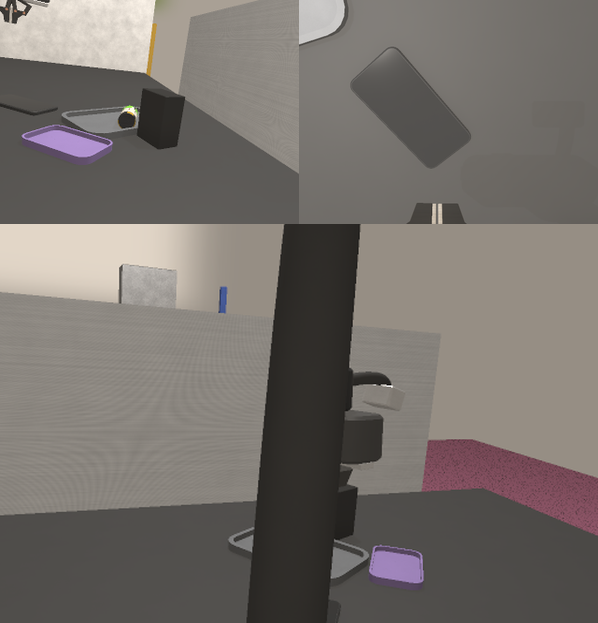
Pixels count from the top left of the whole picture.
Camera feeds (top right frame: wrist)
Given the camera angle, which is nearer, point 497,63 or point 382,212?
point 497,63

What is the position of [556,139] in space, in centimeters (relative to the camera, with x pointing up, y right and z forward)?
(-3.5, 13.7, 30.0)

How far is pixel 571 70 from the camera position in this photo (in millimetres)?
276

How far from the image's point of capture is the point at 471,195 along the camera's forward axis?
12.26 inches

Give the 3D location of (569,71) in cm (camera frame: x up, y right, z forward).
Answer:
(4.8, 14.1, 27.6)

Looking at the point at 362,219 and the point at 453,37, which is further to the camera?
the point at 362,219

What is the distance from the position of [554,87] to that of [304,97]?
294mm

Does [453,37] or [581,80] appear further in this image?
[581,80]

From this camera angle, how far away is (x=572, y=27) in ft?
0.861

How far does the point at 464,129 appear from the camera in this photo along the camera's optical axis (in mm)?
274

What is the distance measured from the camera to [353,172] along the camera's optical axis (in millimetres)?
283

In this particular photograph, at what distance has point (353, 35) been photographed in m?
0.238

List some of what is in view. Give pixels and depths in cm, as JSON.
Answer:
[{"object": "phone", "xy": [410, 107], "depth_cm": 25.9}]

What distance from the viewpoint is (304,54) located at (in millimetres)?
237

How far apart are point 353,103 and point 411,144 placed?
84 mm

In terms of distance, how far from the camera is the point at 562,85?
0.920 ft

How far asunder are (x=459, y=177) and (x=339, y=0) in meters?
0.248

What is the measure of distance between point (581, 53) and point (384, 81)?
0.745 ft
